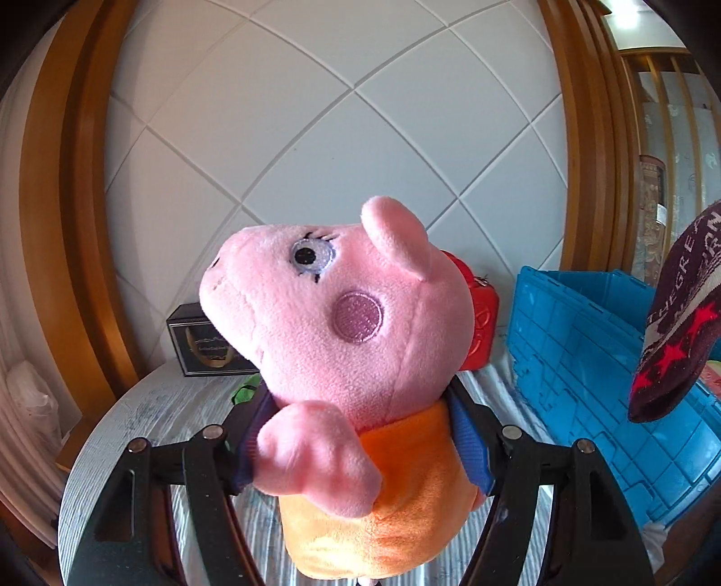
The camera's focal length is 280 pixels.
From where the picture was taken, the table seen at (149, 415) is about 19.6 in away.
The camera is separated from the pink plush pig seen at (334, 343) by 3.5 in.
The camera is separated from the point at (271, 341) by 3.6 in.
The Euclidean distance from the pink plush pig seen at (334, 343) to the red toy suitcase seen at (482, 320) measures 24.4 in.
